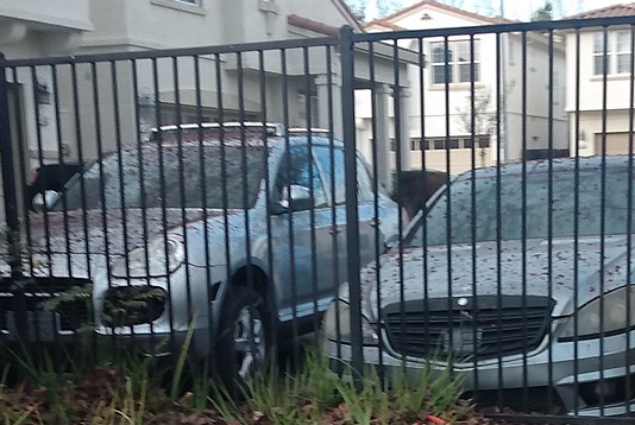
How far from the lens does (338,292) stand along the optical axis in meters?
4.66

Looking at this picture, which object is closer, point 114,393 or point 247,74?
point 114,393

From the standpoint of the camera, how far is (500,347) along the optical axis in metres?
4.22

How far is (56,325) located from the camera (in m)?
4.92

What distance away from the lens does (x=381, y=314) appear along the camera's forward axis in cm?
470

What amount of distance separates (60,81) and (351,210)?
30.1ft

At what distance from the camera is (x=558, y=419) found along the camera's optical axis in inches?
170

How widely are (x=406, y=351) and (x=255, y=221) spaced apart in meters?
1.64

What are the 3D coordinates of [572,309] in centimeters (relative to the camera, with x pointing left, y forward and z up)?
(-130, 438, -49)

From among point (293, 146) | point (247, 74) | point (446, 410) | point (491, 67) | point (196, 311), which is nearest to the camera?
point (446, 410)

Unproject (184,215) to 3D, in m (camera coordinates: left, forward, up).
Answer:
(0.72, 4.79, -0.02)

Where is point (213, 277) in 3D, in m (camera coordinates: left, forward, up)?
(0.62, 5.25, -0.39)

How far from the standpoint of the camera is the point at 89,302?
4.91m

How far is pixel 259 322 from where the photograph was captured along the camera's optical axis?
224 inches

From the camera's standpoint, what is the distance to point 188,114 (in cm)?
1335

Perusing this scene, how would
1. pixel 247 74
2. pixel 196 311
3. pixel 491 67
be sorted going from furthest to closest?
pixel 491 67 → pixel 247 74 → pixel 196 311

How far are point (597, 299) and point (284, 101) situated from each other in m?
1.93

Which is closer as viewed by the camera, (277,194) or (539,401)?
(539,401)

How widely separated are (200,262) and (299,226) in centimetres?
102

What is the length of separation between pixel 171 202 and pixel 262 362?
4.45ft

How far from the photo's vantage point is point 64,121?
12.8 m

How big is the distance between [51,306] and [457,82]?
1110 inches

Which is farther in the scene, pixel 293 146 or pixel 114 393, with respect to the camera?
pixel 293 146
